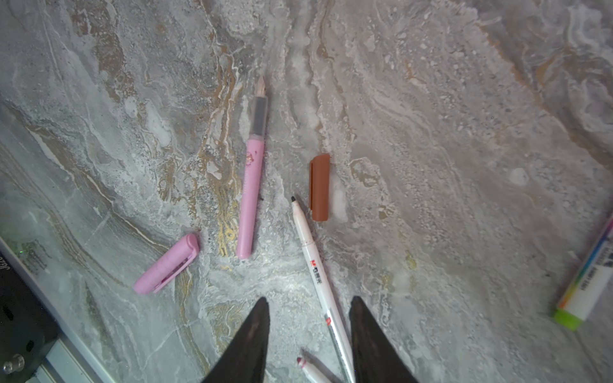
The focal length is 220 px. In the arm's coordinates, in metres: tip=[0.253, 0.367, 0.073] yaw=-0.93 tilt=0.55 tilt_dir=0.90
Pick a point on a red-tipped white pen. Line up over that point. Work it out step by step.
Red-tipped white pen: pixel (310, 367)
Going straight down, the gripper lands at: (318, 274)
Gap right in the image ≈ -0.007 m
Gap up in the image ≈ -0.063 m
Image right, in the arm's axes = (cos(yaw), sin(yaw)) = (cos(-0.93), sin(-0.93)) = (0.598, -0.802)
Image up, in the arm's axes = (-sin(yaw), cos(yaw)) = (0.802, 0.598)
Move = gap right × image right + gap up × image up = -0.007 × (0.598, -0.802) + (-0.063) × (0.802, 0.598) = (-0.055, -0.032) m
Target = tip + move = (0.253, 0.367) + (-0.055, -0.032) = (0.198, 0.335) m
Distance to move = √((-0.055)² + (-0.032)²) = 0.064 m
Already lined up (within 0.02 m)? 0.064 ≥ 0.02, so no
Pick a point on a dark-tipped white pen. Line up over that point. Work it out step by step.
Dark-tipped white pen: pixel (315, 265)
Going straight down, the gripper lands at: (318, 274)
Gap right in the image ≈ -0.003 m
Gap up in the image ≈ 0.005 m
Image right, in the arm's axes = (cos(yaw), sin(yaw)) = (cos(-0.93), sin(-0.93)) = (0.598, -0.802)
Image up, in the arm's axes = (-sin(yaw), cos(yaw)) = (0.802, 0.598)
Move = gap right × image right + gap up × image up = -0.003 × (0.598, -0.802) + 0.005 × (0.802, 0.598) = (0.002, 0.005) m
Target = tip + move = (0.253, 0.367) + (0.002, 0.005) = (0.255, 0.372) m
Distance to move = √(0.002² + 0.005²) = 0.005 m
Already lined up (within 0.02 m)? 0.005 < 0.02, so yes
